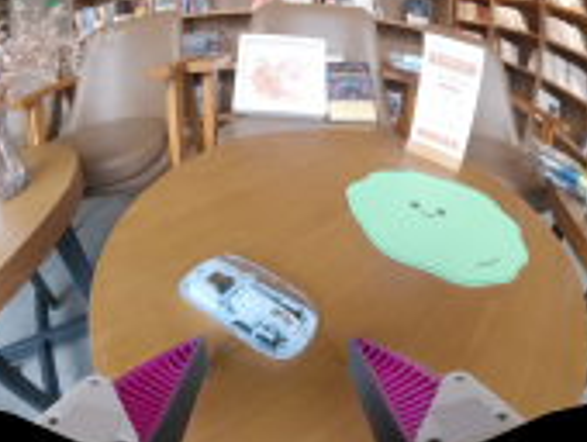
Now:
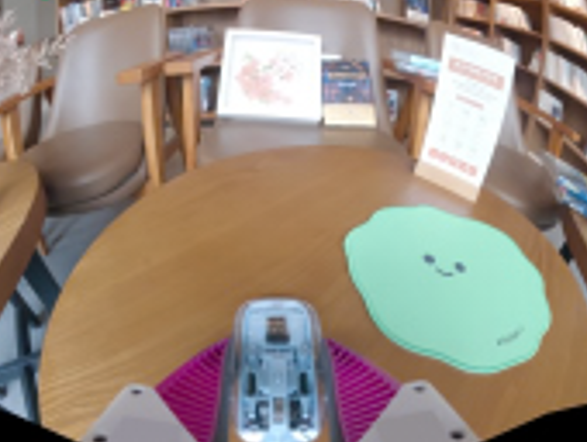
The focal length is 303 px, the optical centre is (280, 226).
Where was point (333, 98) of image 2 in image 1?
[337, 95]
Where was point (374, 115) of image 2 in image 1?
[374, 111]
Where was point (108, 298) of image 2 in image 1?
[158, 229]
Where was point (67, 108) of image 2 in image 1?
[89, 105]
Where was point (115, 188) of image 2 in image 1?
[141, 173]
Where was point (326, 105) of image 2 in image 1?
[331, 102]
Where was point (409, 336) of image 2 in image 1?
[399, 252]
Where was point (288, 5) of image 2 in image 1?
[295, 11]
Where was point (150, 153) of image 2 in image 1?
[172, 142]
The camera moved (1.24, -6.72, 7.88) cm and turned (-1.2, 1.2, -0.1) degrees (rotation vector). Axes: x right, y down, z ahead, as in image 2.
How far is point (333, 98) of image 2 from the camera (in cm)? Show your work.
Match in image 1: (337, 95)
Lens distortion: too large to triangulate
Estimated depth ≈ 81.5 cm
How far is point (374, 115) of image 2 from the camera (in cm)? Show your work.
Match in image 1: (374, 111)
Lens distortion: too large to triangulate
Estimated depth ≈ 82.0 cm
